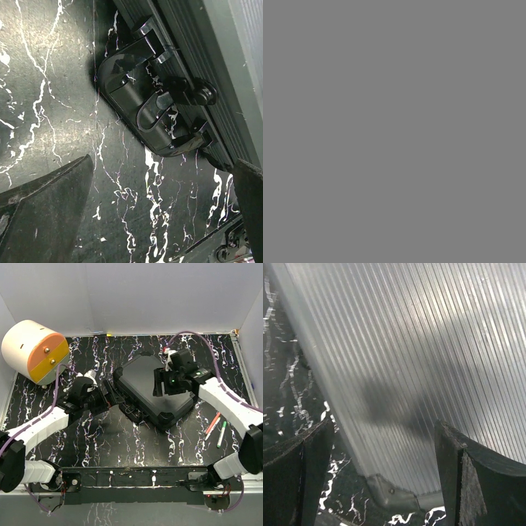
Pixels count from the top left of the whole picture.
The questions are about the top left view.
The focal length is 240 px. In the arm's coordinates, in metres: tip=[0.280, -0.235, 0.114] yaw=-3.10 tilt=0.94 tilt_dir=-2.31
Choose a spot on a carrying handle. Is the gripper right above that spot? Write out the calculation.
Carrying handle: pixel (153, 112)
Spot straight below the gripper: (87, 132)
Error right in the image ~ 0.058 m
Error up in the image ~ 0.015 m
Image right, in the arm's axes = (cos(yaw), sin(yaw)) = (cos(-3.10), sin(-3.10)) = (-0.999, -0.042)
Image up, in the arm's axes = (-sin(yaw), cos(yaw)) = (0.042, -0.999)
Move = error right * image right + error up * image up = 0.058 * (-0.999, -0.042) + 0.015 * (0.042, -0.999) = (-0.057, -0.017) m
Goal = tip + move = (0.280, -0.235) + (-0.057, -0.017) = (0.223, -0.252) m
Distance to move = sqrt((-0.057)**2 + (-0.017)**2) = 0.059 m
Lined up (within 0.02 m)? 0.059 >= 0.02, so no
